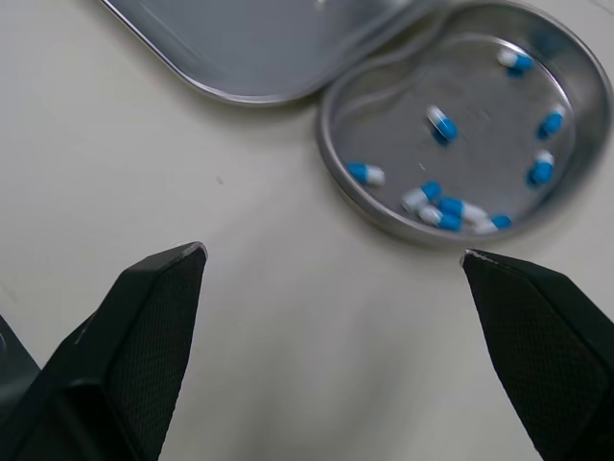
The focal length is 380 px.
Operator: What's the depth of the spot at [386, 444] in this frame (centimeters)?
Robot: Approximately 13.3 centimetres.
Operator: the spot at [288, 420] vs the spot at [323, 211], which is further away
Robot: The spot at [323, 211].
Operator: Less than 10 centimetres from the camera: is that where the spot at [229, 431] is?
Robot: Nope.
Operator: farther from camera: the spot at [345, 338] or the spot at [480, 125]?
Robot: The spot at [480, 125].
